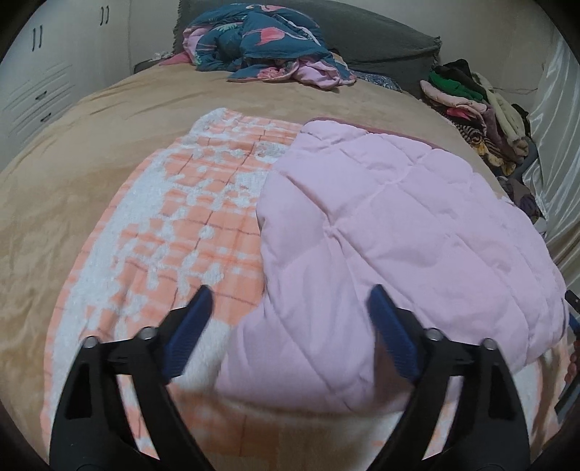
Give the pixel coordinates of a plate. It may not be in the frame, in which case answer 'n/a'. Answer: n/a
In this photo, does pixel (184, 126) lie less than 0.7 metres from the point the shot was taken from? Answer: yes
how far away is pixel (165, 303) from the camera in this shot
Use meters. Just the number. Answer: 0.166
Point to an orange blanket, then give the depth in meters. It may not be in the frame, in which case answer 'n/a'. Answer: (187, 232), 0.220 metres
